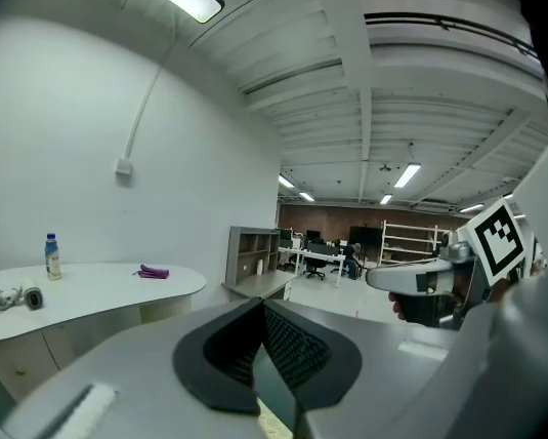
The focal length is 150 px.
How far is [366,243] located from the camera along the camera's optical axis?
540.7 centimetres

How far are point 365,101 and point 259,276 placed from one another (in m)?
2.378

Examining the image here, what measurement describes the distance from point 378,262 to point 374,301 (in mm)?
2760

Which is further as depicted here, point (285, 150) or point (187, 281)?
point (285, 150)

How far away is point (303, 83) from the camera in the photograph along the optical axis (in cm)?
123.4

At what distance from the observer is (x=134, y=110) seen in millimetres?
653

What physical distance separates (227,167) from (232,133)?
0.377 meters

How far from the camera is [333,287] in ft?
11.938

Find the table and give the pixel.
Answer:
(86, 290)

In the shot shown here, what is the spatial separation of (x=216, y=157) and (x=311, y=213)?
16.164 ft

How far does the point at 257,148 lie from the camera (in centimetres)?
189.0

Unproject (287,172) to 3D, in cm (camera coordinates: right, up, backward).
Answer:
(38.3, 131.4, -427.0)

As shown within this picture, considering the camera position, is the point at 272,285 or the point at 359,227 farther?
the point at 359,227

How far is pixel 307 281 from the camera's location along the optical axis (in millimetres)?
3951

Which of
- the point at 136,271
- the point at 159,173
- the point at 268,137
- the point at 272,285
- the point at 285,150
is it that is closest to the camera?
the point at 136,271

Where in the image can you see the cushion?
(276, 431)

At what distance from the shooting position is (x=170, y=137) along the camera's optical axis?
919mm

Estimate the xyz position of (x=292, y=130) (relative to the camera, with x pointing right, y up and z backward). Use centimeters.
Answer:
(32.0, 146.1, -236.5)

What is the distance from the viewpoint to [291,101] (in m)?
1.695
